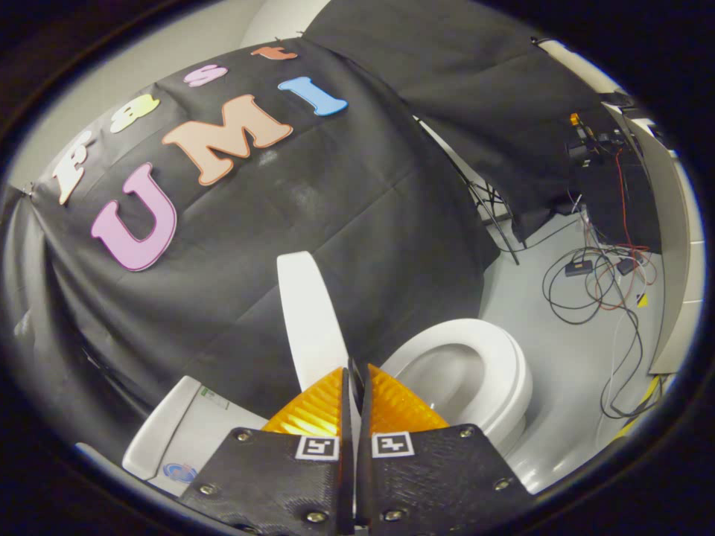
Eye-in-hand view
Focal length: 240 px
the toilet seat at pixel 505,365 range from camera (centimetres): 26.8
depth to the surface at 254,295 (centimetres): 62.2
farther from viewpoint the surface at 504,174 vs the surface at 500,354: surface at 504,174
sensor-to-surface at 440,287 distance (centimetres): 85.6
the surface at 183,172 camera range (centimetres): 54.0
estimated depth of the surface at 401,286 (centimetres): 78.6
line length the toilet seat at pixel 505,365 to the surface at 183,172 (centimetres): 91.4
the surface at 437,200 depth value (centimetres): 85.9
